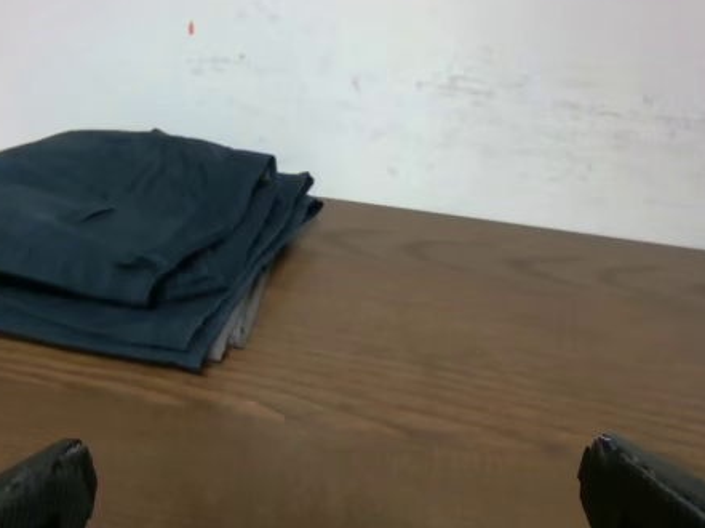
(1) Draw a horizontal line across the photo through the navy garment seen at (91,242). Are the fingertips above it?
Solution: No.
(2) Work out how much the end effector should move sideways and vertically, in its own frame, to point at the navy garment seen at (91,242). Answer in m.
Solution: Shift 0.171 m left and 0.061 m down.
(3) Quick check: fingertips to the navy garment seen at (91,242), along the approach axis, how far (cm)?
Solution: Looks like 26.0 cm.
